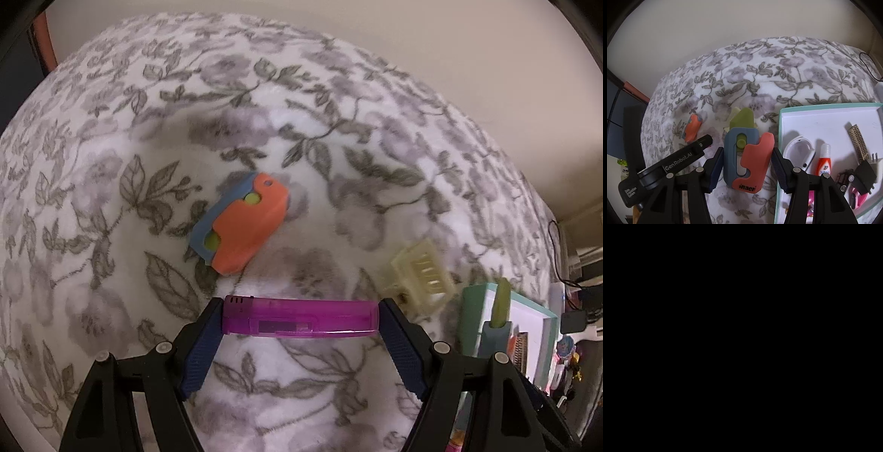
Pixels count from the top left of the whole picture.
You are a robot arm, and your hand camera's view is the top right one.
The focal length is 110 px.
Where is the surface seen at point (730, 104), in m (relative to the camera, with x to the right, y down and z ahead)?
(-0.039, -0.040, 0.240)

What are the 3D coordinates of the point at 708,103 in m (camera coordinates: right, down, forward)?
(-0.100, -0.047, 0.265)

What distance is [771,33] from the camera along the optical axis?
0.285 meters

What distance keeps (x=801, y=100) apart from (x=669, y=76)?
0.720 meters

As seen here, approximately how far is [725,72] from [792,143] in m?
0.261

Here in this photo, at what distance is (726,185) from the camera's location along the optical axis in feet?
0.588

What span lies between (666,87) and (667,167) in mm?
580

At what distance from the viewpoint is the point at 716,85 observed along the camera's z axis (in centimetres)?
27.5

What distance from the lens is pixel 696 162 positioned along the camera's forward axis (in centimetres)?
21.8

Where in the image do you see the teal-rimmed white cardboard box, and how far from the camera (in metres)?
(831, 106), 0.141 metres

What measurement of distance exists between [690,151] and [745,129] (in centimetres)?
7.0

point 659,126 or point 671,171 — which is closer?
point 671,171

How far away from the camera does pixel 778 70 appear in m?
0.229

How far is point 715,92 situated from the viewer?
10.64 inches

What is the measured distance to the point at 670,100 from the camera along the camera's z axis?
365 millimetres

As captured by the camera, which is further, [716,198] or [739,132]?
[716,198]

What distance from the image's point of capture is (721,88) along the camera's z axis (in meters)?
0.264

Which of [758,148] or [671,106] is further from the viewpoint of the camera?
[671,106]
